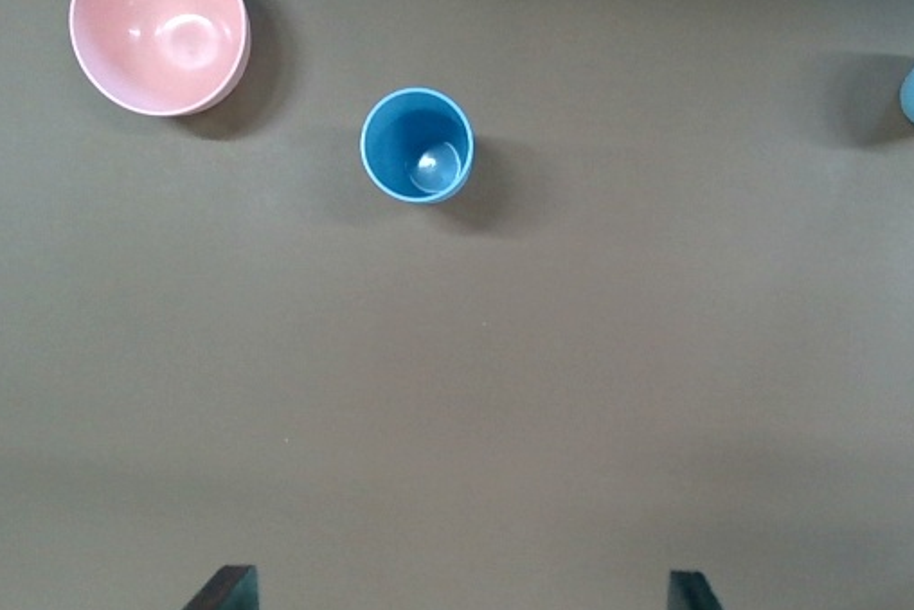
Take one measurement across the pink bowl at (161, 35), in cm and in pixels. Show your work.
Real span: about 13.0 cm
Opposite edges: (71, 25), (247, 25)
Span in pixels = 247 - 71 = 176 px
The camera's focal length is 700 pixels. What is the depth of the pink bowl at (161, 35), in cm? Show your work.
Depth = focal length * real span / span in pixels = 700 * 13.0 / 176 = 51.7 cm
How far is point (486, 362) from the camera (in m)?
0.614
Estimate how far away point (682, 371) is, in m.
0.614
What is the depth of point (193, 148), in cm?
59.4
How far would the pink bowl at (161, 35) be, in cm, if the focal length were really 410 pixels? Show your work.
Depth = focal length * real span / span in pixels = 410 * 13.0 / 176 = 30.3 cm
